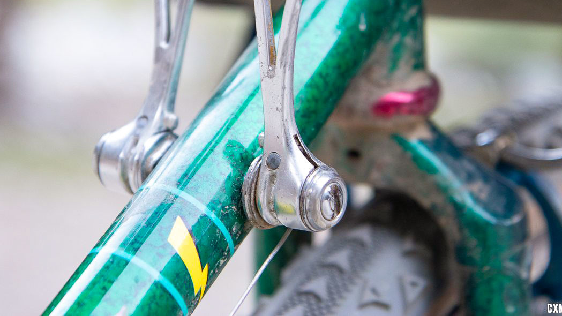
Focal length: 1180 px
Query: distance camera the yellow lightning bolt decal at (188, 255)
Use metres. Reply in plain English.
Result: The distance from the camera to the yellow lightning bolt decal at (188, 255) is 0.318 metres.
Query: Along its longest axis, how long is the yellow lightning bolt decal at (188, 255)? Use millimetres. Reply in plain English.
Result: The true length of the yellow lightning bolt decal at (188, 255), not its pixel size, is 22 millimetres.
